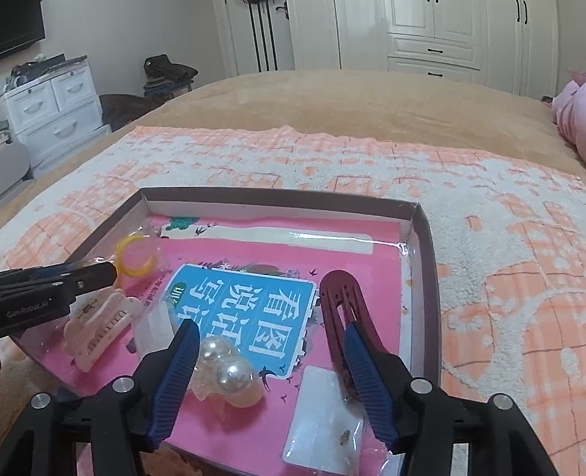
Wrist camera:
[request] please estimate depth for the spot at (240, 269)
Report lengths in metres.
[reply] 0.250 m
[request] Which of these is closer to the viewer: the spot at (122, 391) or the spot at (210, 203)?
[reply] The spot at (122, 391)
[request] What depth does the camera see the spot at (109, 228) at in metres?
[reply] 0.275 m
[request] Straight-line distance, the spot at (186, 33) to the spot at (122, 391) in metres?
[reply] 3.132 m
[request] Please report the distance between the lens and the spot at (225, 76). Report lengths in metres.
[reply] 3.047 m
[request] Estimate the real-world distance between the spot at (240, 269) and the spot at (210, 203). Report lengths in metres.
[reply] 0.095 m
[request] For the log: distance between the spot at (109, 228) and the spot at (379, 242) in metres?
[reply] 0.273 m
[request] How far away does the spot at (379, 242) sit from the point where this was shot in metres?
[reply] 0.263 m
